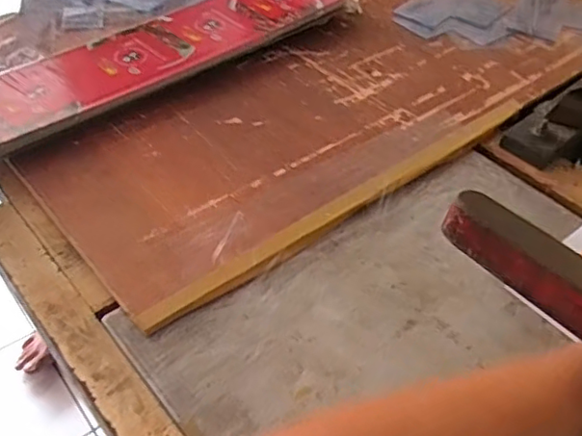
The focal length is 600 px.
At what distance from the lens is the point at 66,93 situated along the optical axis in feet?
1.855

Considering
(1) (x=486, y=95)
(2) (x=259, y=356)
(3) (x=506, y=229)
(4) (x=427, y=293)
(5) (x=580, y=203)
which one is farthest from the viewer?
(1) (x=486, y=95)

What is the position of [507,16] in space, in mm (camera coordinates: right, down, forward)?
(281, -263, 816)

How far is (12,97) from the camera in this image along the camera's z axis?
21.33 inches

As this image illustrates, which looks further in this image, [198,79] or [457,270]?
[198,79]

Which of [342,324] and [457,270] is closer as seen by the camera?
[342,324]

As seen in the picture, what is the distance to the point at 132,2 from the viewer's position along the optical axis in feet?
2.498

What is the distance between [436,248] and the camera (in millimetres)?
522

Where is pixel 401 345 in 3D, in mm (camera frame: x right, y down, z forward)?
(80, 94, 454)

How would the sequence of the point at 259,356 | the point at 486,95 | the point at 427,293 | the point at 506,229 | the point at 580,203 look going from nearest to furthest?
1. the point at 506,229
2. the point at 259,356
3. the point at 427,293
4. the point at 580,203
5. the point at 486,95

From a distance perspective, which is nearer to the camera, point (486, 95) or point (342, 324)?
point (342, 324)

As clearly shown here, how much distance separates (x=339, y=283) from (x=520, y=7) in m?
0.553

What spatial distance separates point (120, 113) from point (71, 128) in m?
0.052

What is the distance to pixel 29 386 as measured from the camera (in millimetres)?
1339

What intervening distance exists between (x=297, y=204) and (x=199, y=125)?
142 millimetres

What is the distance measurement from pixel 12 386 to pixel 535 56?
1245mm

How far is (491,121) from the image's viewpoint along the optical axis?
0.649 meters

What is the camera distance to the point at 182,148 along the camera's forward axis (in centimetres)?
56.9

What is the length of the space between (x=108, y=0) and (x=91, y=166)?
0.329 metres

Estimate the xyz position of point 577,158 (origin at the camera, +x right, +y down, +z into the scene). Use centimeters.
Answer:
(28.9, -6.1, 64.2)

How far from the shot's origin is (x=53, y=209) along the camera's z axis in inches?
19.76

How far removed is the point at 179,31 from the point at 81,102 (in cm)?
16.6

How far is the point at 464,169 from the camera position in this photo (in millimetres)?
603
